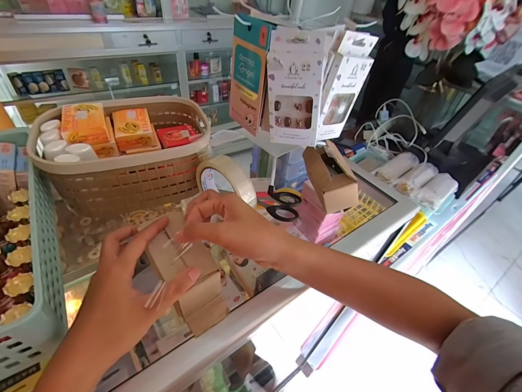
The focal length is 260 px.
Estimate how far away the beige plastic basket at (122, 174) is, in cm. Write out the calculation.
Edge pixels: (27, 154), (211, 129)
Actual size ≈ 27.7 cm
Apparent size = √((211 − 27)² + (154 − 129)²) = 186 px
Distance = focal length × actual size ÷ apparent size = 260 × 27.7 ÷ 186 = 38.7 cm
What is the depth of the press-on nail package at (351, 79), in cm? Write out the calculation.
Edge pixels: (366, 32), (319, 141)
Actual size ≈ 16.7 cm
Apparent size = √((366 − 319)² + (141 − 32)²) = 119 px
Distance = focal length × actual size ÷ apparent size = 260 × 16.7 ÷ 119 = 36.5 cm
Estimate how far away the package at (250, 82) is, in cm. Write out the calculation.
Edge pixels: (256, 18), (240, 125)
Actual size ≈ 15.1 cm
Apparent size = √((256 − 240)² + (125 − 18)²) = 108 px
Distance = focal length × actual size ÷ apparent size = 260 × 15.1 ÷ 108 = 36.4 cm
